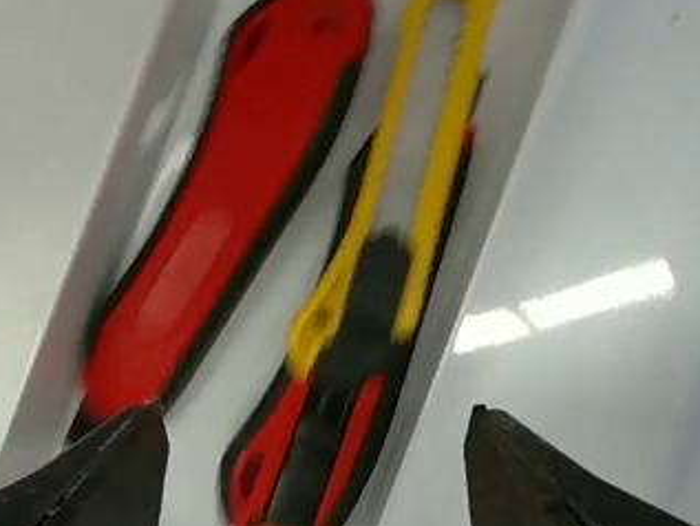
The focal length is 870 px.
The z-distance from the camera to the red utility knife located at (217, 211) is 24cm.
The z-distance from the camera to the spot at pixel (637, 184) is 26cm.
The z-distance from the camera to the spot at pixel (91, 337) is 25cm.
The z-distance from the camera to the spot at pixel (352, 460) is 24cm.
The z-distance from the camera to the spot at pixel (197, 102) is 26cm.
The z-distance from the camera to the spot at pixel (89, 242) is 23cm.
